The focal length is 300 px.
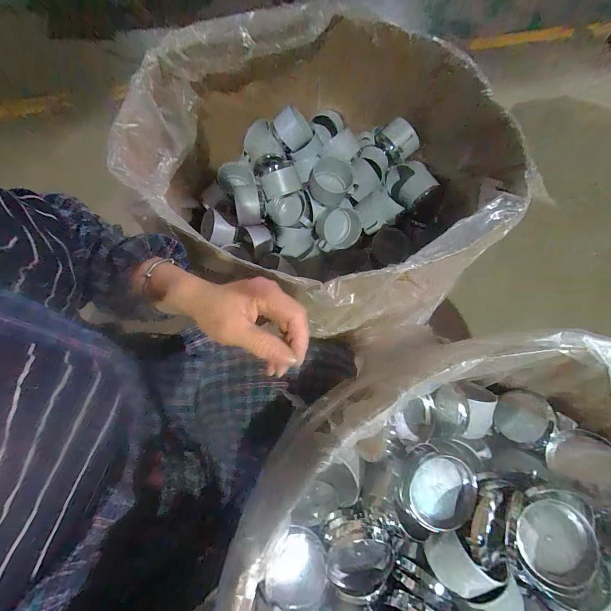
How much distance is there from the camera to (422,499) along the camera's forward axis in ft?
1.250

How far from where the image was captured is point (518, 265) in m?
1.711

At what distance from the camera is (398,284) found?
0.381 metres

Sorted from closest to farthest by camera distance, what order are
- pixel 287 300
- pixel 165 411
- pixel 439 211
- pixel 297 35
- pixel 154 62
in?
pixel 287 300, pixel 165 411, pixel 154 62, pixel 297 35, pixel 439 211

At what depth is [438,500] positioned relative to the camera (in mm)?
383

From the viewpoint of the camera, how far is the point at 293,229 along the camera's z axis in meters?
0.730

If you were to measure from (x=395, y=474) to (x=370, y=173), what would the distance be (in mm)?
656

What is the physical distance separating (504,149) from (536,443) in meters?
0.519

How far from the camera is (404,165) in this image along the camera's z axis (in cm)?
77.2

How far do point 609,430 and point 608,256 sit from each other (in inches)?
62.86

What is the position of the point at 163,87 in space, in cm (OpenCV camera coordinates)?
(-26.0, -39.9, 55.3)

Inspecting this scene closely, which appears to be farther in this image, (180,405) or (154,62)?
(154,62)

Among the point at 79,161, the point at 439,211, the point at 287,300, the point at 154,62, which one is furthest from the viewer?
the point at 79,161

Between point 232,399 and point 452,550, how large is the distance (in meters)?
0.338

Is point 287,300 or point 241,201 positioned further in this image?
point 241,201

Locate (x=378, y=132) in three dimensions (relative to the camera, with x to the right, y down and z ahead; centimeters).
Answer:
(18.3, -43.4, 75.5)

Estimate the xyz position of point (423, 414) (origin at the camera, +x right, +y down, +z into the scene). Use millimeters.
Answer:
(178, 164, 455)

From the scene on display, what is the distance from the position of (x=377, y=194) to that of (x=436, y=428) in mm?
552

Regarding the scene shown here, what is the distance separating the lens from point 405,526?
1.288 ft

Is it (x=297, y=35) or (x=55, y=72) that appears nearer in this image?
(x=297, y=35)

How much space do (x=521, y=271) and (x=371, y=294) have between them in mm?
1740

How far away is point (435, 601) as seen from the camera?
375 millimetres

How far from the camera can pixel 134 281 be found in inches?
12.88
